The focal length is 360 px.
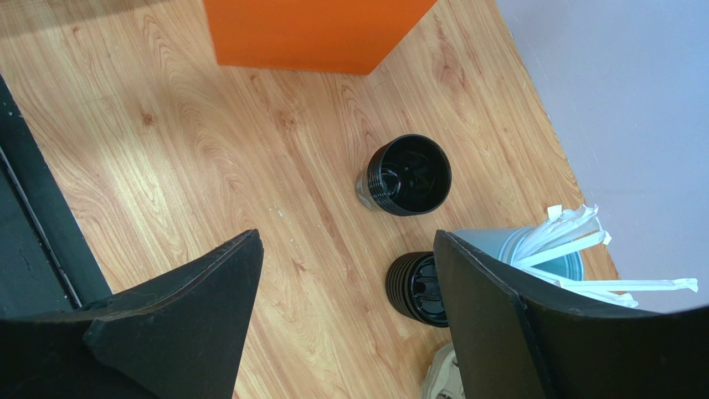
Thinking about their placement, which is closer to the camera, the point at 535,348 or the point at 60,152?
the point at 535,348

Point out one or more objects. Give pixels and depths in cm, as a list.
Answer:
- takeout coffee [407,174]: 47.0 cm
- orange bag [316,33]: 40.9 cm

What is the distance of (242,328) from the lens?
0.406 feet

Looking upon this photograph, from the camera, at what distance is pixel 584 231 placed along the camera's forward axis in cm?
36.2

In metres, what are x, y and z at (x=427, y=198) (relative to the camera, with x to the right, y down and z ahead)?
(0.093, 0.000, 0.431)

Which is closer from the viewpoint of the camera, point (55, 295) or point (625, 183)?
point (55, 295)

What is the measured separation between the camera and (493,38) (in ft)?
1.989

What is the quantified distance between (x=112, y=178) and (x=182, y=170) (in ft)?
0.254

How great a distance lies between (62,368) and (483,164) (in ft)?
1.927

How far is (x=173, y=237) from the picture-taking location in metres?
0.431

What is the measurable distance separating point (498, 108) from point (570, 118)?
12.0cm

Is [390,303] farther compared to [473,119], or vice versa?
[473,119]

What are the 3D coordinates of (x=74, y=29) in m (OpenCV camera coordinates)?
(-0.330, -0.202, 0.423)

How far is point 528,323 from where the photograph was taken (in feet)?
0.238

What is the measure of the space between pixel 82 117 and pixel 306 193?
0.279m

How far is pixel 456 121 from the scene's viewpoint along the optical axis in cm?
56.7

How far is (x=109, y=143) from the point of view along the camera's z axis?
42.1cm

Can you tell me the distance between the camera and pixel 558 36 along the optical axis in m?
0.552
